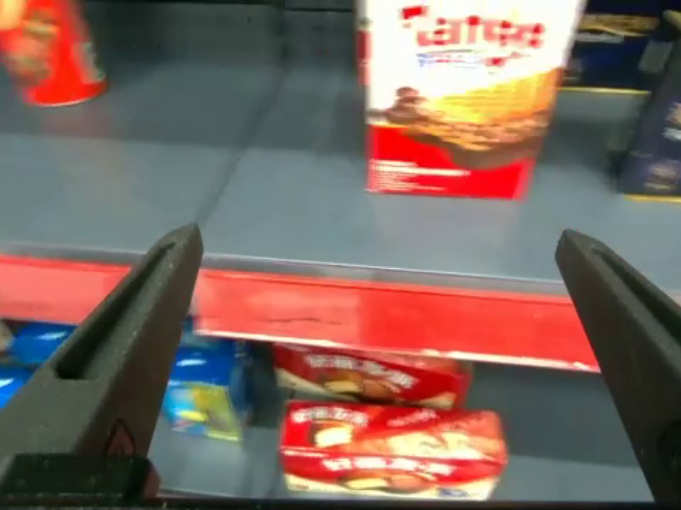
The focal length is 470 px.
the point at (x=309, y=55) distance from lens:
44.7 cm.
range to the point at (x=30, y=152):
35.3 cm.
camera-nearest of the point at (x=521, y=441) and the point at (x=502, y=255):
The point at (x=502, y=255).
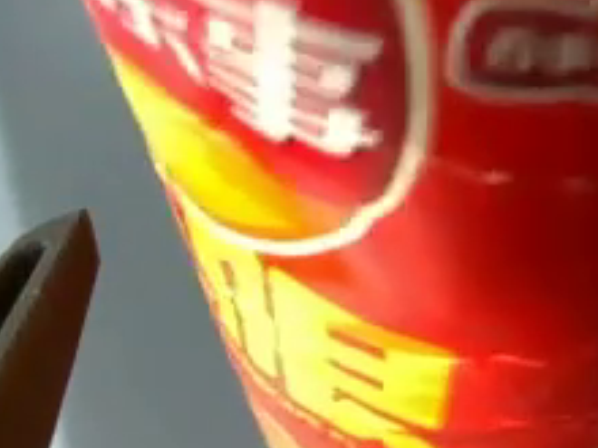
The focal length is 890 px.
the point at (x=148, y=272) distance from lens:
24.7 cm.
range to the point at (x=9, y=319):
10.1 cm.
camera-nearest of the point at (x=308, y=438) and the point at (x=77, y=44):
The point at (x=308, y=438).
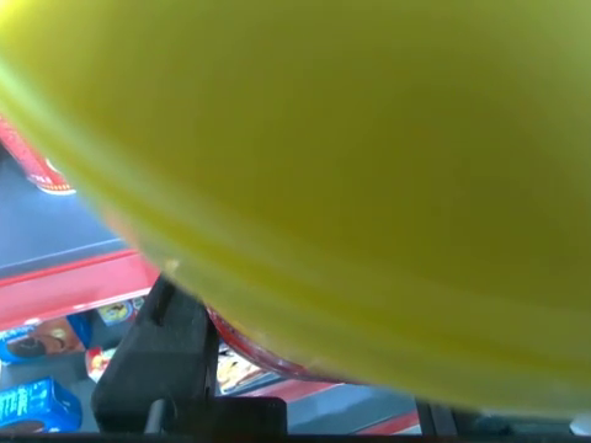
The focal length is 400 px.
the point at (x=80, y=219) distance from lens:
31.4 cm.
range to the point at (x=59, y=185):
32.2 cm.
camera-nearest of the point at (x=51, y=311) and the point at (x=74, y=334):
The point at (x=51, y=311).
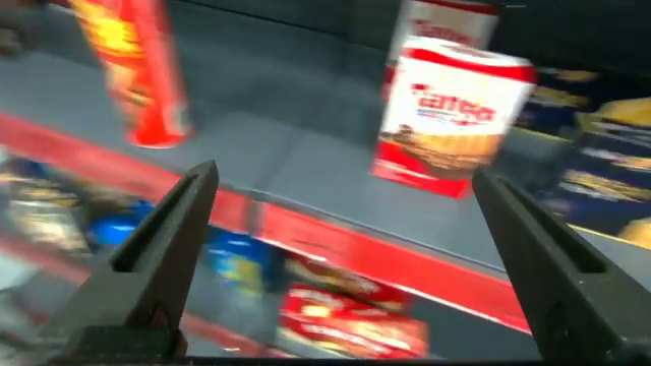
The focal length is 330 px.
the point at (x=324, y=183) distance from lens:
34.8 cm.
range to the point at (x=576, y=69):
40.4 cm.
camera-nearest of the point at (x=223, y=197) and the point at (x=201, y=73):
The point at (x=223, y=197).
